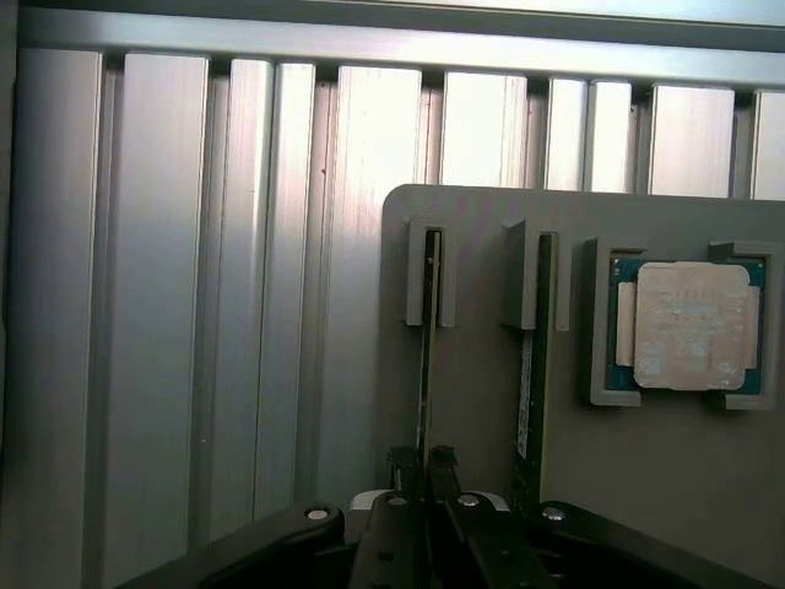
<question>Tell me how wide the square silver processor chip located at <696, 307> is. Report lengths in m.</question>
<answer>0.043 metres</answer>
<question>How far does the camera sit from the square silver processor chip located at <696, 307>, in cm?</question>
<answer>16.1 centimetres</answer>
